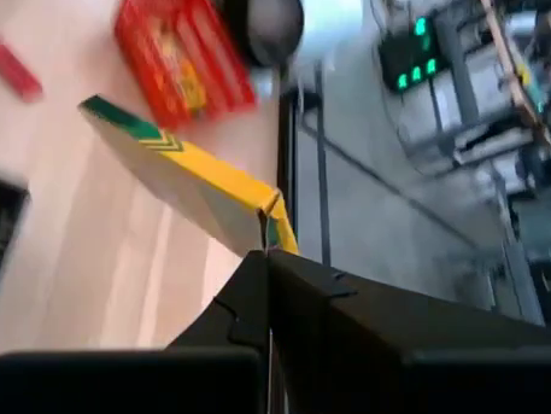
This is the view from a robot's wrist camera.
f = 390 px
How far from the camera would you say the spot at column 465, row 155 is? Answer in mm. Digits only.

3610

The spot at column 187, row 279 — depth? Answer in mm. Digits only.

370

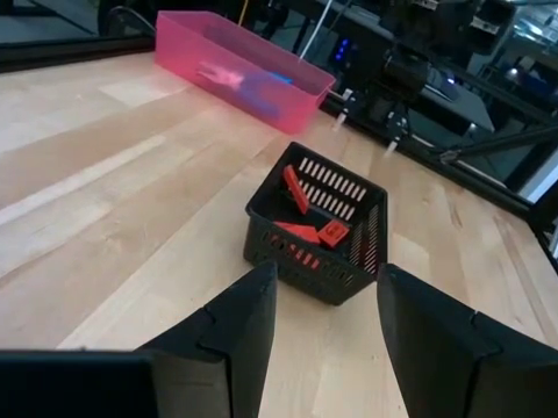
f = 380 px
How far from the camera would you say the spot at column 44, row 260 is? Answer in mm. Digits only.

235

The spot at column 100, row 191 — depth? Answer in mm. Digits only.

304

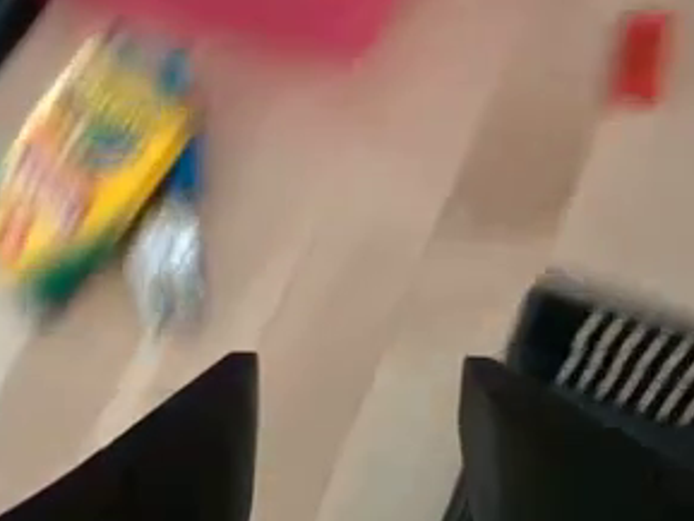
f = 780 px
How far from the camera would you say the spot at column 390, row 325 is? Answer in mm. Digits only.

316

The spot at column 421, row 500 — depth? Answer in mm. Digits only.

284

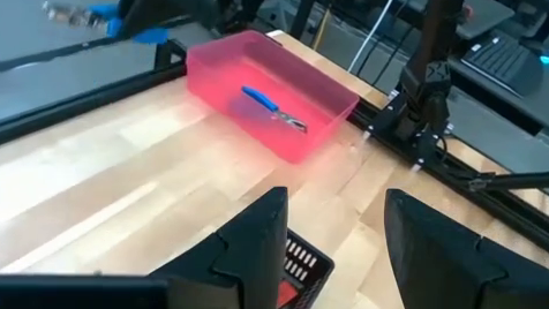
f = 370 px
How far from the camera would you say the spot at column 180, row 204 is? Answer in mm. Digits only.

475

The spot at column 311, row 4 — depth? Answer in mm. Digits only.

2362

